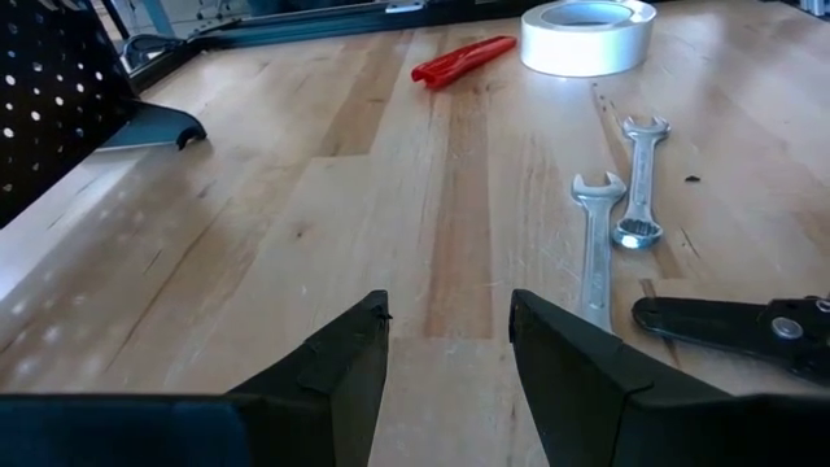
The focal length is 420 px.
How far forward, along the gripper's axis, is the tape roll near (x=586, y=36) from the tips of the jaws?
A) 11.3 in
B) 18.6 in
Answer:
A) 11.3 in
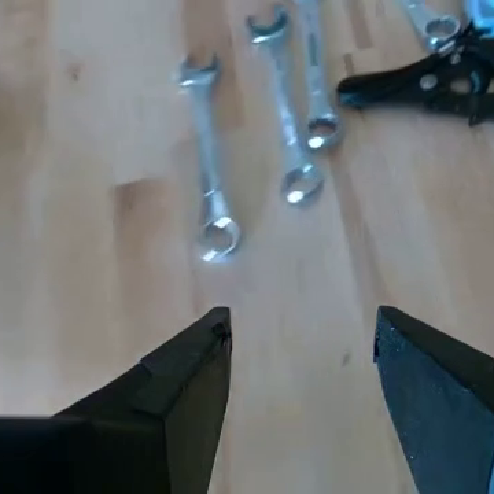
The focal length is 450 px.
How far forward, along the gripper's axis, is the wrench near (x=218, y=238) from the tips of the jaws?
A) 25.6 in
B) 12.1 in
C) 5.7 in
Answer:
C) 5.7 in
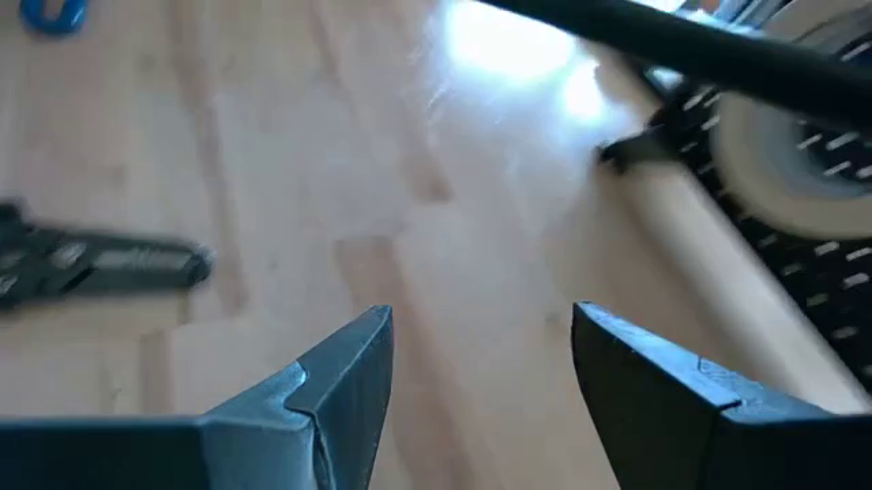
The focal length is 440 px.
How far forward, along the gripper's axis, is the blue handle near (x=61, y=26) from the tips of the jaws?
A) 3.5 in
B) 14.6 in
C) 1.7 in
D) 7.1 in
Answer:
D) 7.1 in
